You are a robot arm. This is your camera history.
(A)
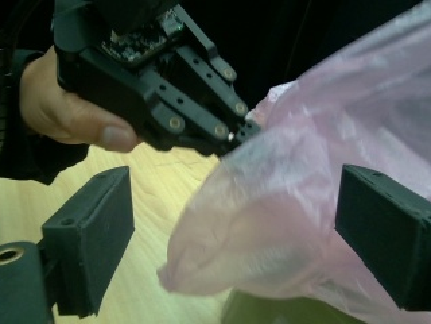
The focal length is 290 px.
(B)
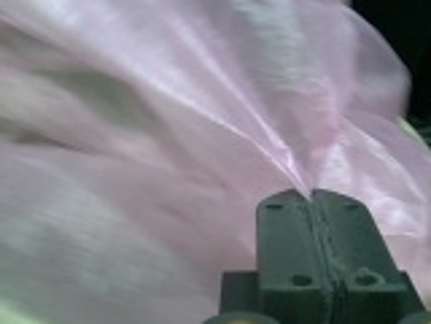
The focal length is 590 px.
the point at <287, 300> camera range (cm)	7.9
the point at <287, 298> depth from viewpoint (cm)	7.9
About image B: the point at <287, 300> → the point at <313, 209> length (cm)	3.8
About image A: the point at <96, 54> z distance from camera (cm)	13.0
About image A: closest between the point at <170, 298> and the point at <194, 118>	point at <194, 118>
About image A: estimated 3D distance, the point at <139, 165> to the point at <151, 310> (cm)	24.9
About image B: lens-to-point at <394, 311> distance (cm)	7.8
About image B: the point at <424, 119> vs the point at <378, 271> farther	point at <424, 119>
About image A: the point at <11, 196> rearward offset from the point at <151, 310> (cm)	5.7
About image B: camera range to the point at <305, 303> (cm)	7.9
